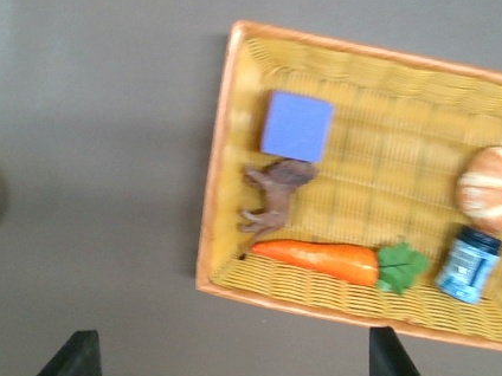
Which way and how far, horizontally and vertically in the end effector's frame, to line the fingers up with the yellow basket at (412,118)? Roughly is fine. Right: 18 centimeters, up: 7 centimeters.
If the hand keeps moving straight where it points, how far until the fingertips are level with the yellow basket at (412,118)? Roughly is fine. ~36 centimeters.
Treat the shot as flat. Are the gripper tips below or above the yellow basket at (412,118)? Below.
